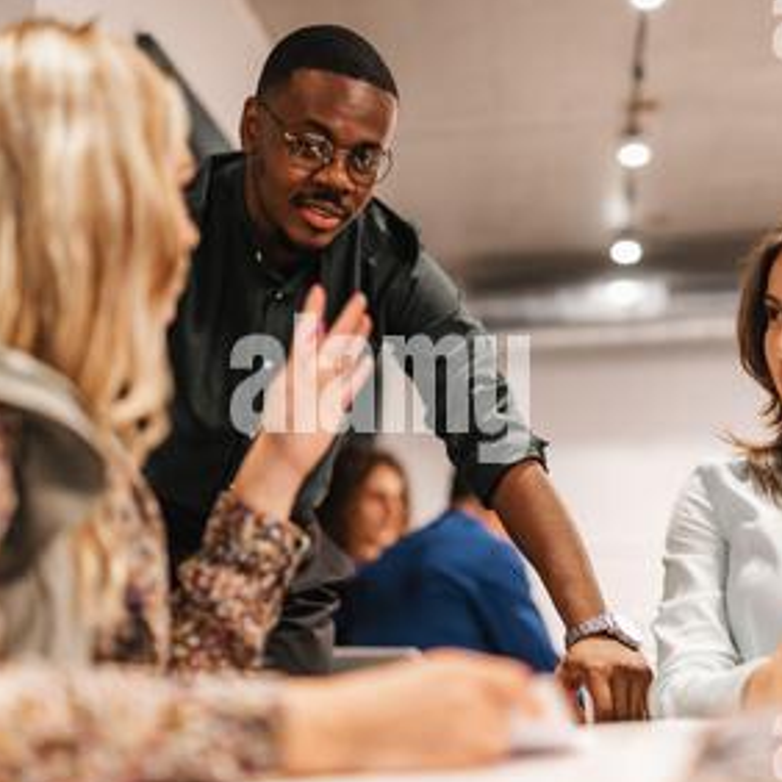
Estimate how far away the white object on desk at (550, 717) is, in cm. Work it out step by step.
Edges: (545, 675), (545, 754)
True size ≈ 5.2 cm
Apparent size = 754 - 675 = 79 px
Focal length ≈ 1260 px
Depth = focal length · true size / apparent size = 1260 · 5.2 / 79 = 82.9 cm
